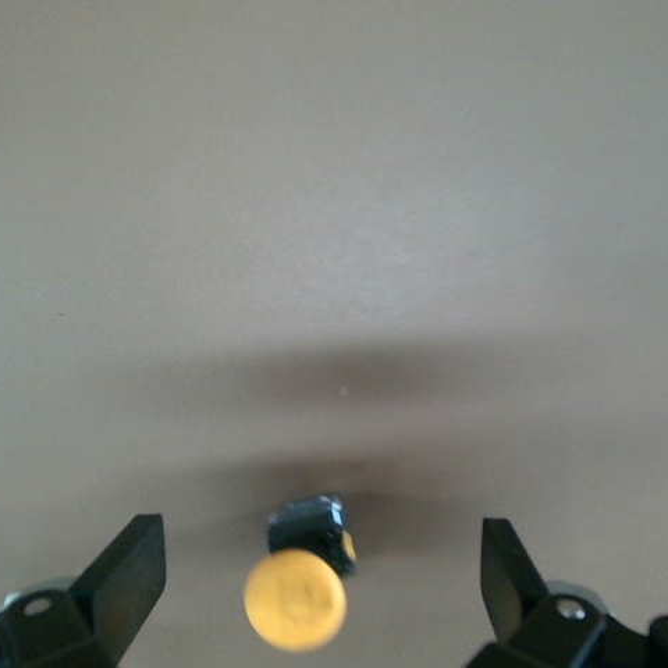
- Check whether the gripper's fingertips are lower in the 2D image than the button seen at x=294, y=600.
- Nope.
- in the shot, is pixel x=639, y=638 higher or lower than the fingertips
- Lower.
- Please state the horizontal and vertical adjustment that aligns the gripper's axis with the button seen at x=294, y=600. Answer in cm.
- Left by 1.6 centimetres, down by 4.6 centimetres.
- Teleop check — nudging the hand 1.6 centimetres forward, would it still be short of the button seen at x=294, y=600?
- Yep.
